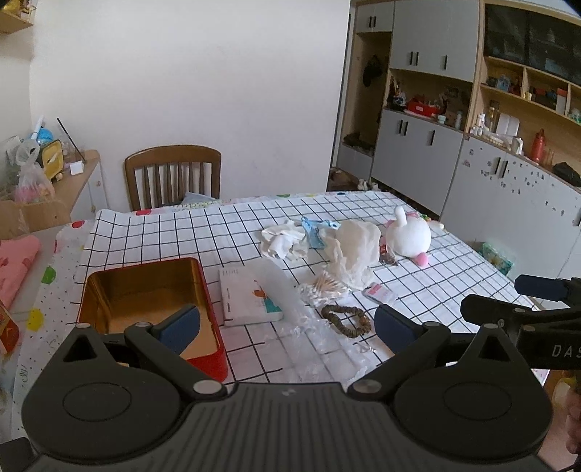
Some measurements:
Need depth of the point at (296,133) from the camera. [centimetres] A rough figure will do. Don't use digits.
one hundred thirty-nine centimetres
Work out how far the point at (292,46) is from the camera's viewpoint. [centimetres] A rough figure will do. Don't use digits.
one hundred ten centimetres
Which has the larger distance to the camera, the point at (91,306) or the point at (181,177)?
the point at (181,177)
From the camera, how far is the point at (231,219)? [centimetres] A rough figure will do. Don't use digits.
sixty-two centimetres
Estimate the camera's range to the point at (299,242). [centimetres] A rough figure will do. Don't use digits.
fifty-six centimetres
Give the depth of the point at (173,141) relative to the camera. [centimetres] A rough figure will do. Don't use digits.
one hundred twelve centimetres
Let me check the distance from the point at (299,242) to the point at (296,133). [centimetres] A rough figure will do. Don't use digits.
one hundred two centimetres
